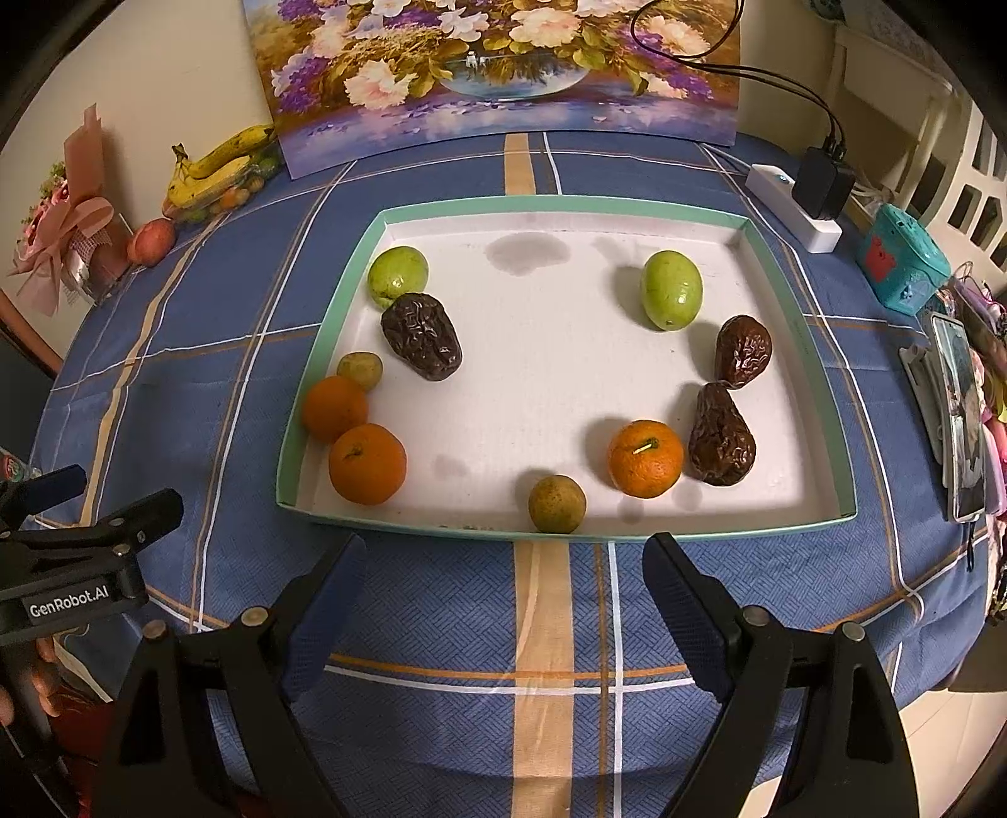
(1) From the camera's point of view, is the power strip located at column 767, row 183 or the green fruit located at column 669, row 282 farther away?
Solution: The power strip
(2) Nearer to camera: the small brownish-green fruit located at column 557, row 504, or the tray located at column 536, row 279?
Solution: The small brownish-green fruit
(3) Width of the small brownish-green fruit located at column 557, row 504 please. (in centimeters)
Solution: 2.5 centimeters
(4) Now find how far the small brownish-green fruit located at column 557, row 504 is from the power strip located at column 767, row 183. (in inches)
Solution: 15.3 inches
